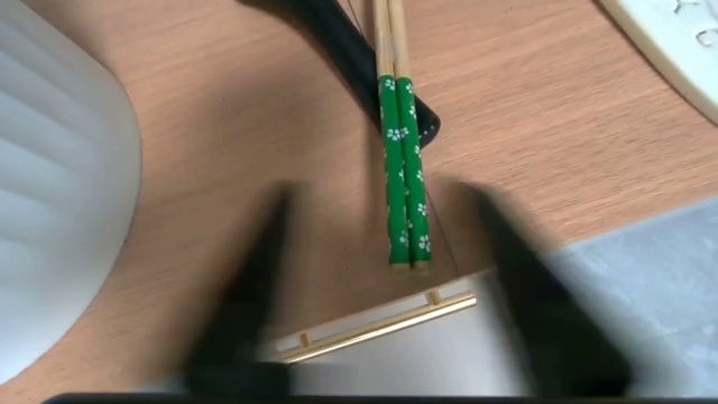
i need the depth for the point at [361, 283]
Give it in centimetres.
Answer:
14.1 centimeters
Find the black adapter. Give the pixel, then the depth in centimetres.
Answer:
not found
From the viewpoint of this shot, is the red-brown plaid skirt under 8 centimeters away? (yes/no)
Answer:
not in frame
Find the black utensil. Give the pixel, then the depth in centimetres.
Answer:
[357, 70], 15.8 centimeters
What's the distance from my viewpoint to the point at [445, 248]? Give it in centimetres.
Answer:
14.2 centimeters
